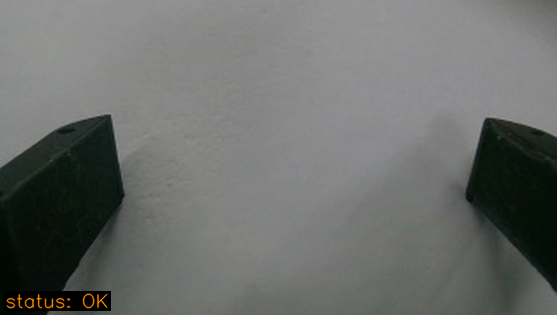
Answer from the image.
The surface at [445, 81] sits 11.4 cm from the camera.
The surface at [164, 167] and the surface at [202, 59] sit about 3.7 cm from each other.
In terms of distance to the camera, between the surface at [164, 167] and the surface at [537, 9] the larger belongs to the surface at [537, 9].
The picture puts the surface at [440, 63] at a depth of 11.6 cm.
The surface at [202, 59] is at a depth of 11.2 cm.
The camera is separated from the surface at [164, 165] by 9.8 cm.
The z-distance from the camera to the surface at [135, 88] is 10.7 cm.
